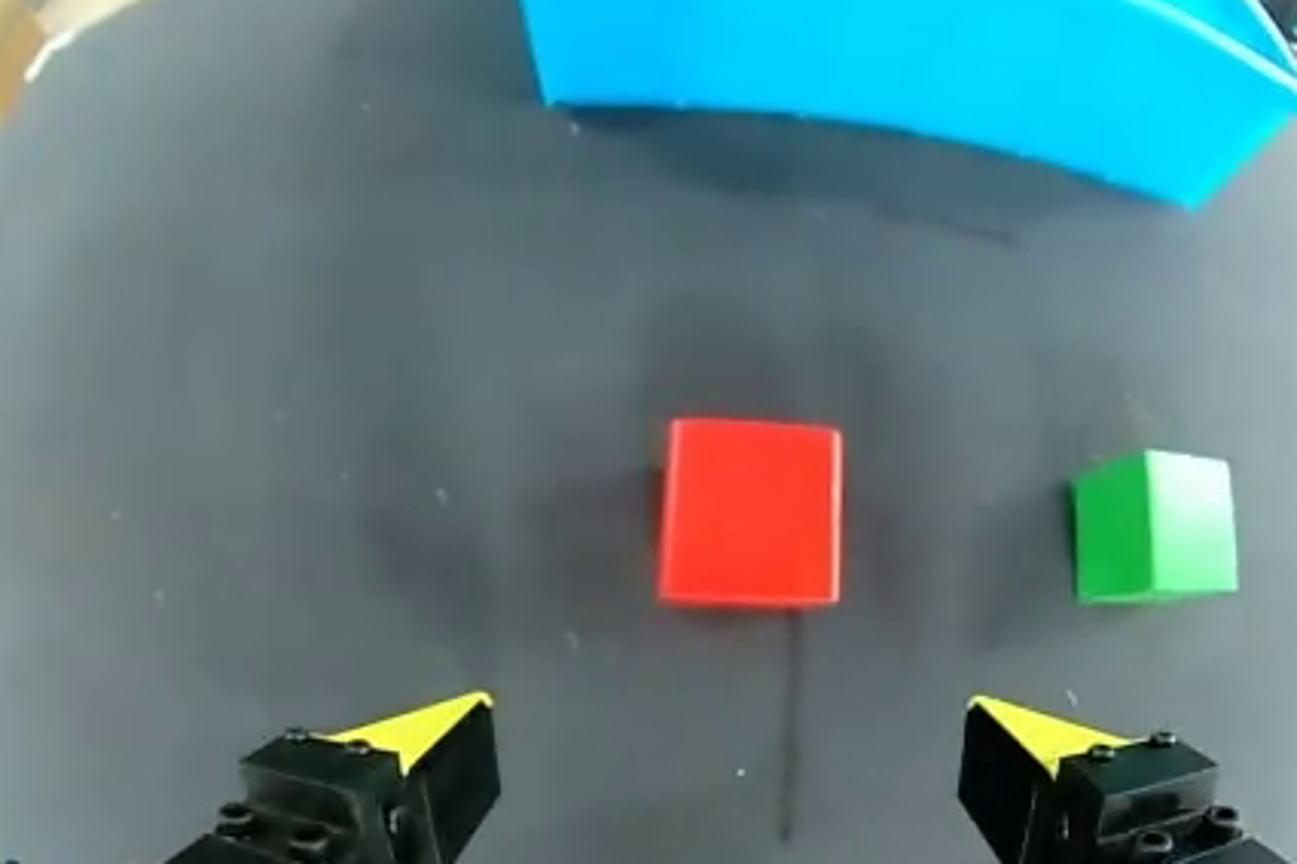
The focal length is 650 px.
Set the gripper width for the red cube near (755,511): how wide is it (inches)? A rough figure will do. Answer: around 1 inch
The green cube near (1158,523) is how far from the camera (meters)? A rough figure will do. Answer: around 0.11 meters
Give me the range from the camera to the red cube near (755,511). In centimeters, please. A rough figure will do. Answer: around 11 centimeters
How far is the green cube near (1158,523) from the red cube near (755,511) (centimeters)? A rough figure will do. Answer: around 8 centimeters
